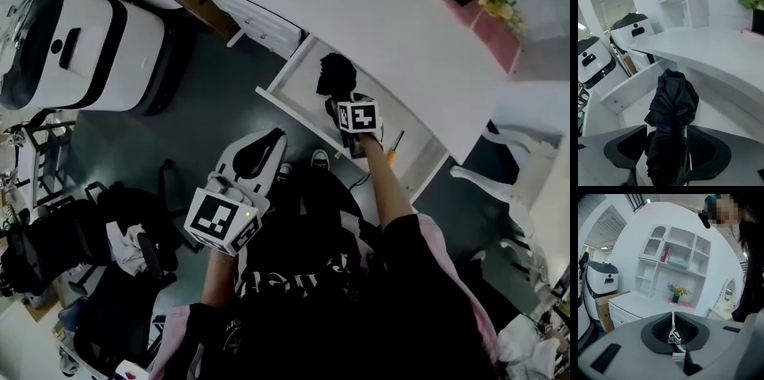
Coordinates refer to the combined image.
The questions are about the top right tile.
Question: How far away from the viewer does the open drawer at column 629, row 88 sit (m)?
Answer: 0.215 metres

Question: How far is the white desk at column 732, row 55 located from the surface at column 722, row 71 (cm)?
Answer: 6.0 centimetres

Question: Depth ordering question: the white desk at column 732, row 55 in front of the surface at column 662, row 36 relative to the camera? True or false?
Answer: true

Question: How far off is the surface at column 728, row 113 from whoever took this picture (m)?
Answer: 0.163 metres

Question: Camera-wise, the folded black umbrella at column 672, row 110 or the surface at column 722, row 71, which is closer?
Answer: the surface at column 722, row 71

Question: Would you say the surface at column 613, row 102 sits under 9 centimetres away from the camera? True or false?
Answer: false

